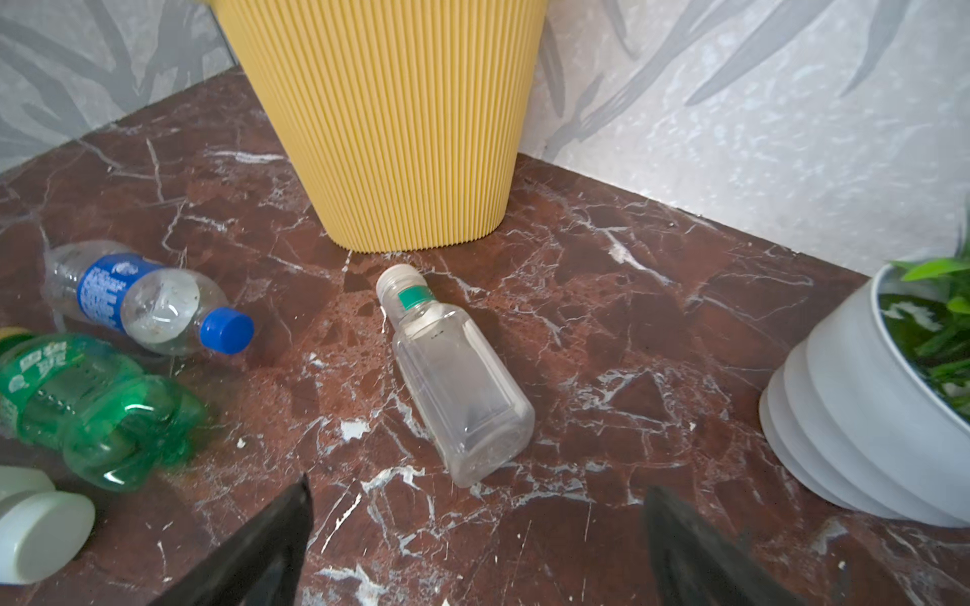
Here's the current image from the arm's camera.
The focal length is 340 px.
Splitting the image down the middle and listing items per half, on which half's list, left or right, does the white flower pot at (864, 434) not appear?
left
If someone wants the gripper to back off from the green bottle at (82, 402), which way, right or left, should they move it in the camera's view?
right
